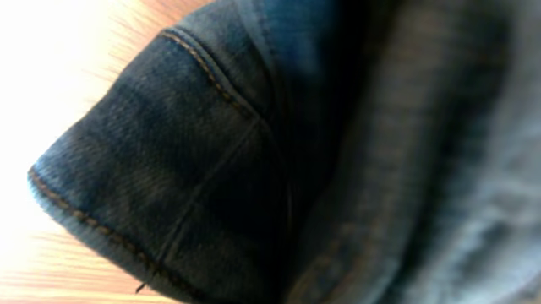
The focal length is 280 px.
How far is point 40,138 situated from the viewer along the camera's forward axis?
0.487 feet

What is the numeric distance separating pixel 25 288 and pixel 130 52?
7.44 inches

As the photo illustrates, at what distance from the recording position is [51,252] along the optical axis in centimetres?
18.7

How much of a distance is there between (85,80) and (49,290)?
16.9 cm

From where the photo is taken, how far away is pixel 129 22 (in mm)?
136

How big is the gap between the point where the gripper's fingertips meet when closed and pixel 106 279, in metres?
0.19

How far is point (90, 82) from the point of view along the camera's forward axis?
0.14m

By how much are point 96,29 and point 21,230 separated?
138 mm

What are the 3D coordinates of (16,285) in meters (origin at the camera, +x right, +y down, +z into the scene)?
(-0.179, 0.094, 0.191)

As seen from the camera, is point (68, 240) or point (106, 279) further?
point (106, 279)

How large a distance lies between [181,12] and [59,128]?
92 mm

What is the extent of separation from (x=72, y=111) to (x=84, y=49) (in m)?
0.04

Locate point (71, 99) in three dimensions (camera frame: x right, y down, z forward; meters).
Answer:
(-0.106, -0.028, 0.144)

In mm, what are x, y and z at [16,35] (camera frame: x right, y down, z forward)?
(-115, -53, 123)

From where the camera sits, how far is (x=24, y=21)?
0.400 ft

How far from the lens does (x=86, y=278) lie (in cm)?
21.1

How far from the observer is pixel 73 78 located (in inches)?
5.51

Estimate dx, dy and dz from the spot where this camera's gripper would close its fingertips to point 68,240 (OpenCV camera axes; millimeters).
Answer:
(-139, 27, 92)

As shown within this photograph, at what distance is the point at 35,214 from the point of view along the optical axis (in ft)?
0.56

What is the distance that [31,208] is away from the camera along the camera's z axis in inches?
6.57

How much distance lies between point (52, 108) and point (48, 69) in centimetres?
2.1
